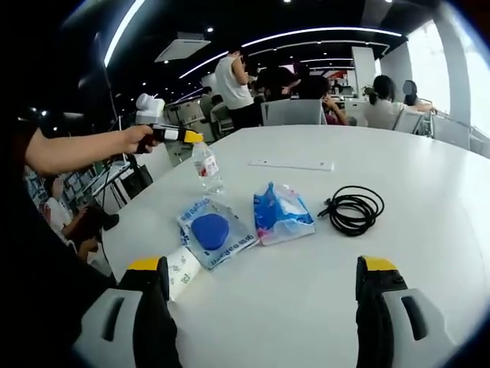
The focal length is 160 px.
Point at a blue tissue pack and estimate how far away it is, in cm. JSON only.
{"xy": [283, 218], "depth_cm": 27.0}
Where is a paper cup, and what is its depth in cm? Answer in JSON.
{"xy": [184, 266], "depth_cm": 22.5}
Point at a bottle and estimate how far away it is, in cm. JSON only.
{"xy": [204, 159], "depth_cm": 41.2}
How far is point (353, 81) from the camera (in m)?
3.616
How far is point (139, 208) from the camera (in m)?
0.499
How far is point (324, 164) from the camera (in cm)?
50.3
